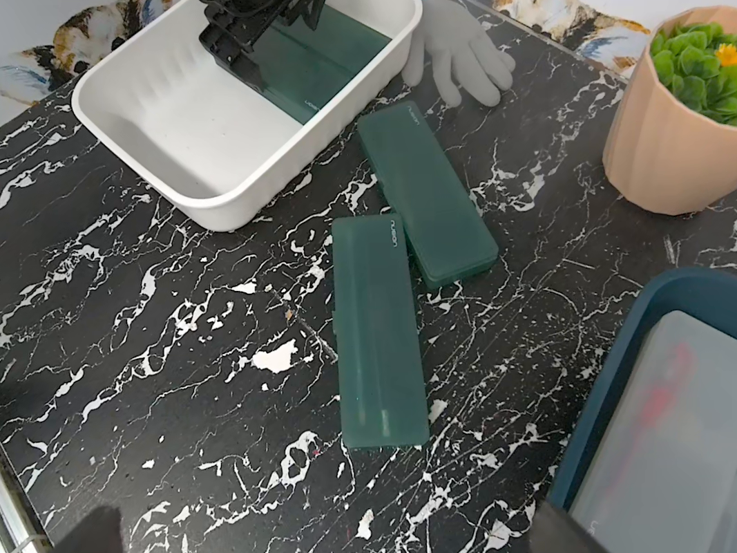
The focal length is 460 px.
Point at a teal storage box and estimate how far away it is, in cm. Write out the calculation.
Position in the image: (385, 410)
Endpoints: (369, 215), (386, 445)
Apparent span = √((386 − 369)² + (445 − 215)²) = 231 px
Real span ≈ 19.3 cm
Depth = focal length × real span ÷ apparent span = 460 × 19.3 ÷ 231 = 38.4 cm
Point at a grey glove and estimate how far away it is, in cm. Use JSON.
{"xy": [450, 32], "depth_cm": 54.9}
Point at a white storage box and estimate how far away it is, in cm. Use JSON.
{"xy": [187, 125], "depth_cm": 55.4}
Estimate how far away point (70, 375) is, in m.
0.428
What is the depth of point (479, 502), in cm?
35.4
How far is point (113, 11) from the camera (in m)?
0.654
